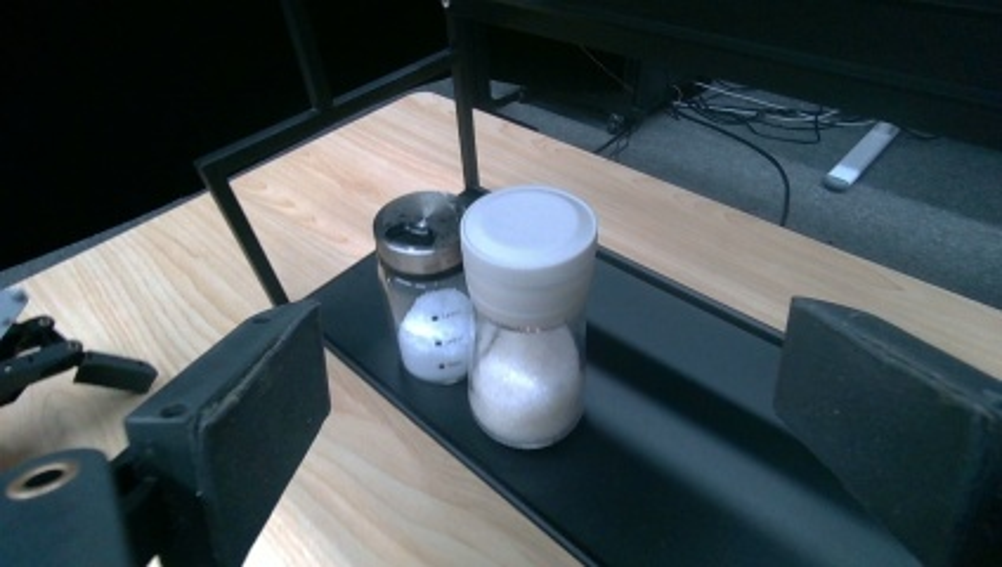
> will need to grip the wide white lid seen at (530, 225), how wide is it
5.2 centimeters, roughly.
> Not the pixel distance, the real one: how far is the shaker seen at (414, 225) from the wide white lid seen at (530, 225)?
Around 7.9 centimeters.
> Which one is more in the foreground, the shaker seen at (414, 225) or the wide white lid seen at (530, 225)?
It looks like the wide white lid is nearer.
